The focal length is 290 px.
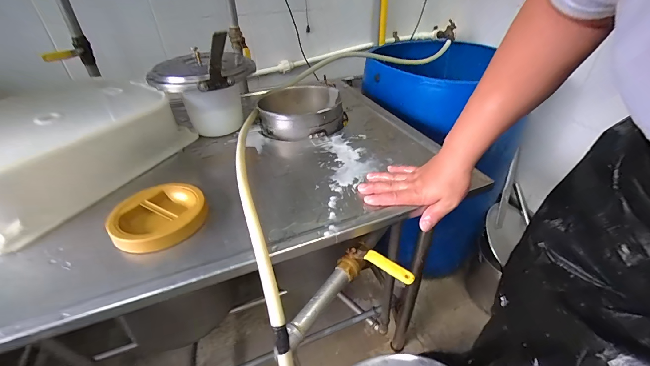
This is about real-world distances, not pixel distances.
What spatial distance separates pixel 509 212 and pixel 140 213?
1197mm

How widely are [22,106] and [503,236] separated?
4.711 ft

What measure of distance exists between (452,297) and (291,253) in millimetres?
995

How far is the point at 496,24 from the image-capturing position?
4.300ft

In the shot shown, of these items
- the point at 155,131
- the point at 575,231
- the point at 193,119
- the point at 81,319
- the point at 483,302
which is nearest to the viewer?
the point at 81,319

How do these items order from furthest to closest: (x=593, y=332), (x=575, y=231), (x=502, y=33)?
(x=502, y=33), (x=575, y=231), (x=593, y=332)

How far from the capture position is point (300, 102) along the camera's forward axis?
861 millimetres

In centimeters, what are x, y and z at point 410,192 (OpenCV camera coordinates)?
(14.0, 1.5, 47.8)

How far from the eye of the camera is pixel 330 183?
0.55 metres

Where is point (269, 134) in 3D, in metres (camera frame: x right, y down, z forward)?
(-0.136, -0.118, 0.719)

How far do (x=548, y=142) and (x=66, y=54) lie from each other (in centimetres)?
155.7

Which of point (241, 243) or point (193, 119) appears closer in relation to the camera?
point (241, 243)

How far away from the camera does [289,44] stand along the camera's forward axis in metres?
1.33

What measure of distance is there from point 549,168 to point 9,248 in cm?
150.8

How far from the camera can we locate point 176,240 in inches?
17.02

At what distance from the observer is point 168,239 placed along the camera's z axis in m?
0.43

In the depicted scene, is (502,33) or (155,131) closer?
(155,131)

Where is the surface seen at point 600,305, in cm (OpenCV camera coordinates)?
(41.0, 18.3, 43.6)

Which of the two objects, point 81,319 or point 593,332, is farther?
point 593,332

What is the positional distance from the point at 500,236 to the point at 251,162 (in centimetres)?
96.7

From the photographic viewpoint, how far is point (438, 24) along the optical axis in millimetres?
1260

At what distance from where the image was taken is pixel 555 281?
0.49m

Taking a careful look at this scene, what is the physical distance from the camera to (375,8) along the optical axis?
1.19 metres
